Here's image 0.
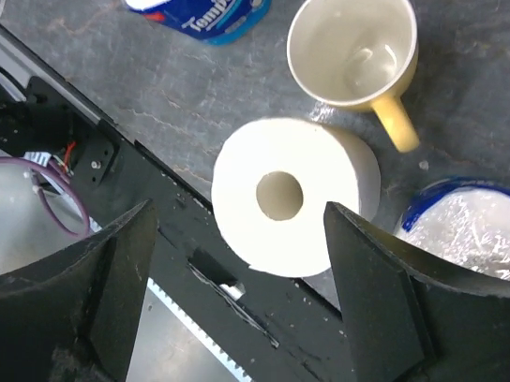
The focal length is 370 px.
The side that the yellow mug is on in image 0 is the right.
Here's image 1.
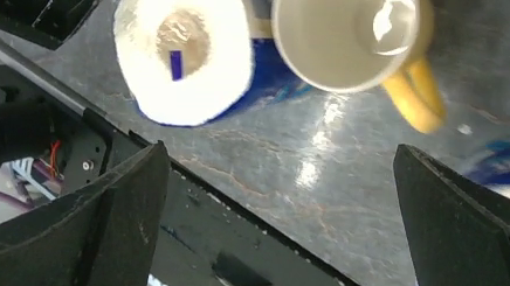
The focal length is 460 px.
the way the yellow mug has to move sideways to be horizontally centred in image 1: left.
